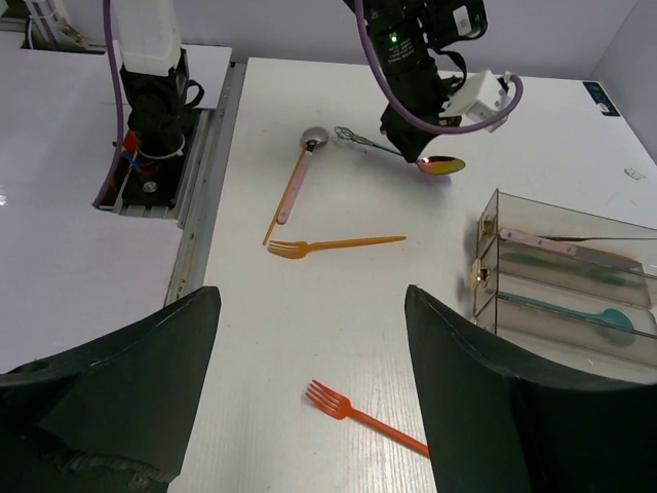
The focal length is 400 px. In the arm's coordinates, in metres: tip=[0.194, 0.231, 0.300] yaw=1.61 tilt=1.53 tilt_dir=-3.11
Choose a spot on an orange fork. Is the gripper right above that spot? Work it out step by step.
Orange fork: pixel (326, 400)
Going straight down, the gripper lands at: (290, 451)
Error right in the image ≈ 0.034 m
Error up in the image ≈ 0.047 m
Image right, in the arm's axes = (cos(yaw), sin(yaw)) = (cos(1.61), sin(1.61)) = (-0.039, 0.999)
Image up, in the arm's axes = (-sin(yaw), cos(yaw)) = (-0.999, -0.039)
Move = error right * image right + error up * image up = 0.034 * (-0.039, 0.999) + 0.047 * (-0.999, -0.039) = (-0.048, 0.032) m
Target = tip + move = (0.194, 0.231) + (-0.048, 0.032) = (0.146, 0.263) m
Length of the move = sqrt((-0.048)^2 + 0.032^2) = 0.058 m
Lined up (within 0.02 m)? 0.058 >= 0.02, so no
